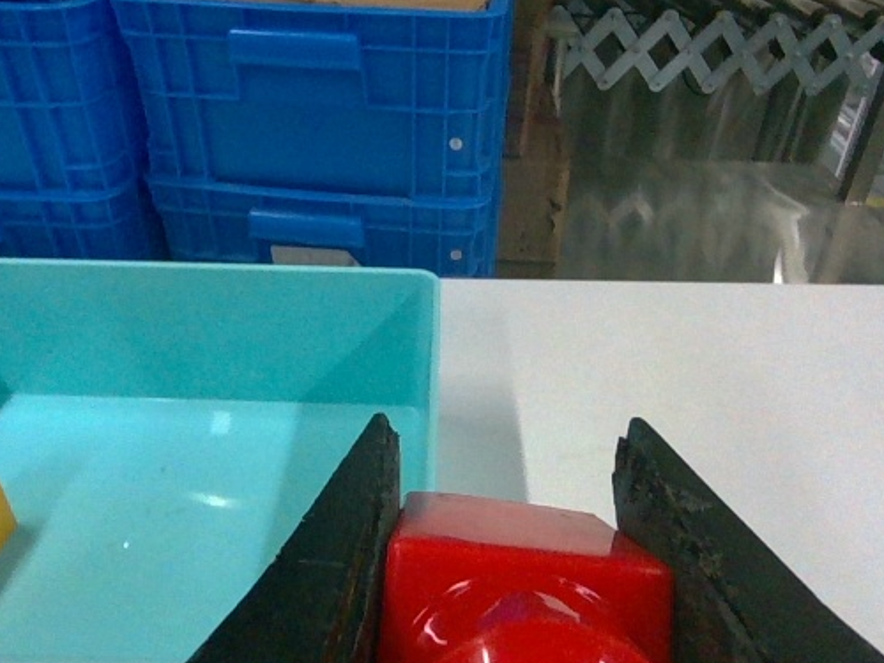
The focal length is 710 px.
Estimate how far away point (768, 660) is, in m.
0.063
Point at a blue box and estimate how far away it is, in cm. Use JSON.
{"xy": [218, 221], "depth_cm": 65.6}
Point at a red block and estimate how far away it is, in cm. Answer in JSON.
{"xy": [508, 596], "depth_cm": 7.4}
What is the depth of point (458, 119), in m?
0.588
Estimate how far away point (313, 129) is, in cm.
60.3
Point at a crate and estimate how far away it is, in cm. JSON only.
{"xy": [292, 96], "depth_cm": 58.7}
